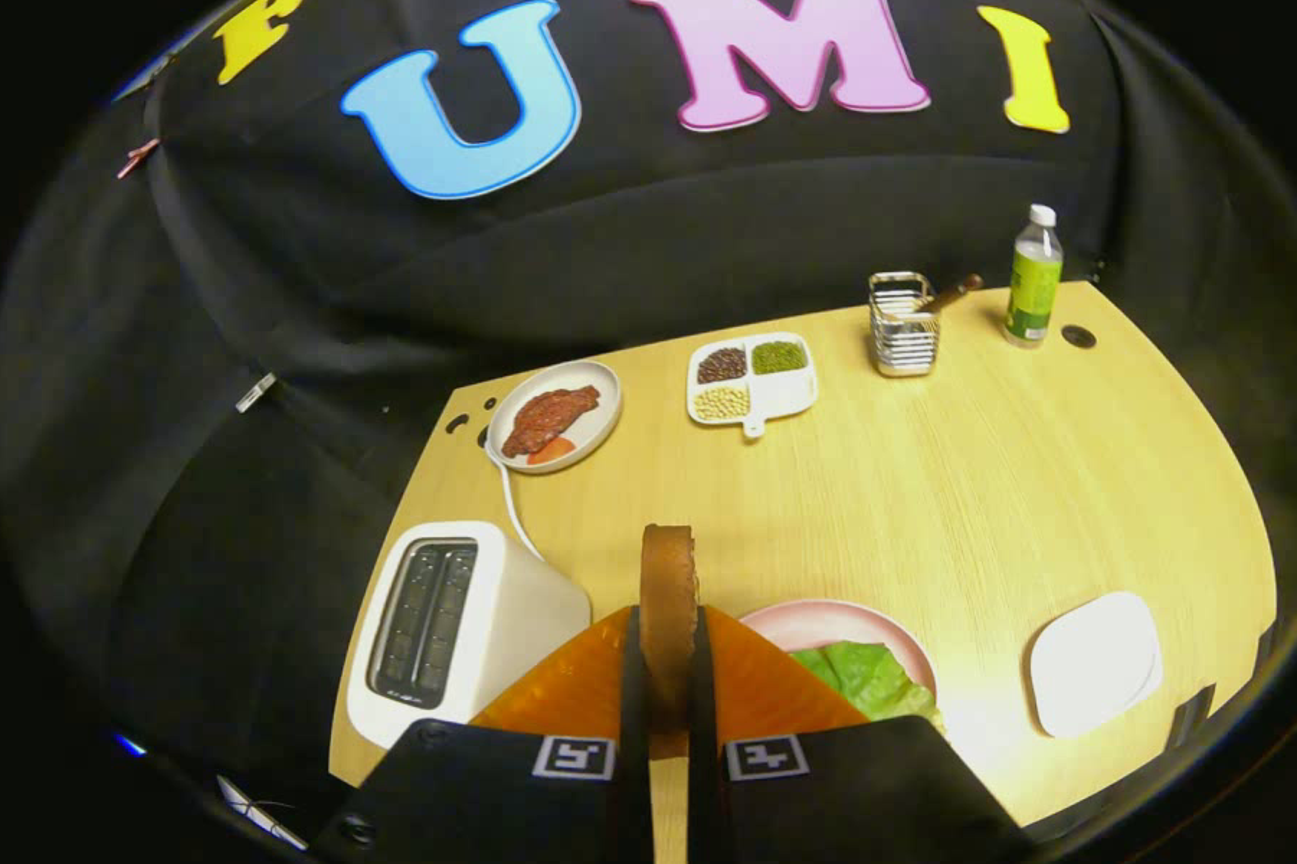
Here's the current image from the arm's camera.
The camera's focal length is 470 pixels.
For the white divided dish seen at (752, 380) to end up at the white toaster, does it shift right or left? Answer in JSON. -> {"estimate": "left"}
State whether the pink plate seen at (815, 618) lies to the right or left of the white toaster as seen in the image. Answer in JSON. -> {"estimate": "right"}
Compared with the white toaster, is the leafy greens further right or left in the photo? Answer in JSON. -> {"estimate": "right"}
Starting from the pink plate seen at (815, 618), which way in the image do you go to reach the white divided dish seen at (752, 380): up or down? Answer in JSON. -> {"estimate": "up"}
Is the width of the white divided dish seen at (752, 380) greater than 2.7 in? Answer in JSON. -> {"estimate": true}
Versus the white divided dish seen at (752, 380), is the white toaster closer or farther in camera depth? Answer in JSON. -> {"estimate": "closer"}
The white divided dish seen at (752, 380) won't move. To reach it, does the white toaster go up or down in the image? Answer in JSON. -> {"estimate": "up"}
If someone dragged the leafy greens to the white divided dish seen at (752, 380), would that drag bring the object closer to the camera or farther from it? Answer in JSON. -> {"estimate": "farther"}
